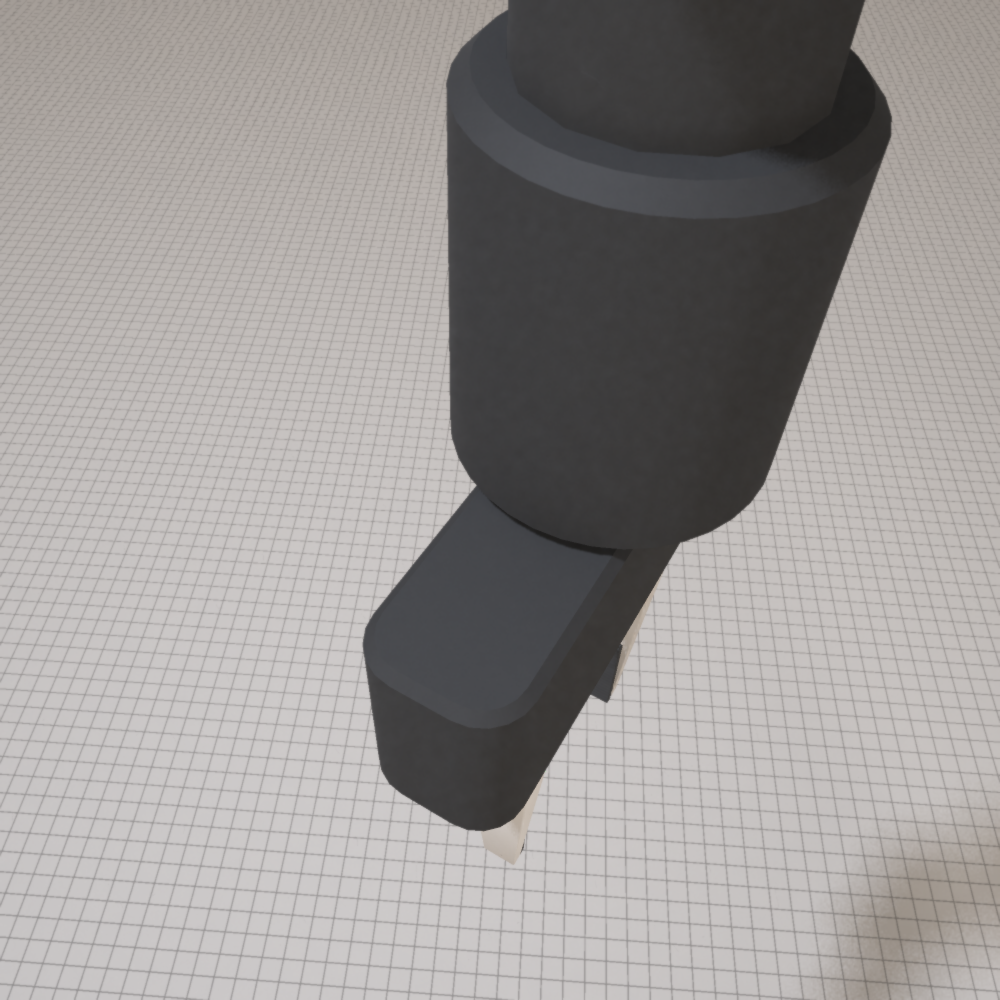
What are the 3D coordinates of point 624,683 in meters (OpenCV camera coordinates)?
(0.177, 0.261, 1.402)

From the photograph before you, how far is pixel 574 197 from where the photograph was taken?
113 millimetres

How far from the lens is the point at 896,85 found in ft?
8.804

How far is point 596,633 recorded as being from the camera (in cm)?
16.8

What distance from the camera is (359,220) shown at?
2.188 metres

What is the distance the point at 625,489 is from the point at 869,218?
2329 millimetres

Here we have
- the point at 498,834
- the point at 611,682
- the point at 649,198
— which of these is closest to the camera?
the point at 649,198

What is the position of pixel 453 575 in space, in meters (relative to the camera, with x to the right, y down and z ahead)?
(-0.007, 0.012, 0.159)

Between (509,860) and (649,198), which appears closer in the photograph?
(649,198)

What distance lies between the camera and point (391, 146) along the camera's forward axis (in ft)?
7.907

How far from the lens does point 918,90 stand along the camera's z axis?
104.96 inches

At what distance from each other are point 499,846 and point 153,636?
1.288 metres

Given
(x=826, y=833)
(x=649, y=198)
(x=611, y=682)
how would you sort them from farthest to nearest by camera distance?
1. (x=826, y=833)
2. (x=611, y=682)
3. (x=649, y=198)

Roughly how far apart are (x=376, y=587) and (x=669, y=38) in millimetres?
1430

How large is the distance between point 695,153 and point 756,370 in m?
0.032

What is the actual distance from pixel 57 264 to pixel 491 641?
2.177 m

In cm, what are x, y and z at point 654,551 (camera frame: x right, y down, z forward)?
(3.0, 1.0, 18.8)

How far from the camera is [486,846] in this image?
0.268 metres

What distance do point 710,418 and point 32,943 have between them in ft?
4.199

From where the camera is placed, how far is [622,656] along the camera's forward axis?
0.929 feet

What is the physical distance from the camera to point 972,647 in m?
1.454
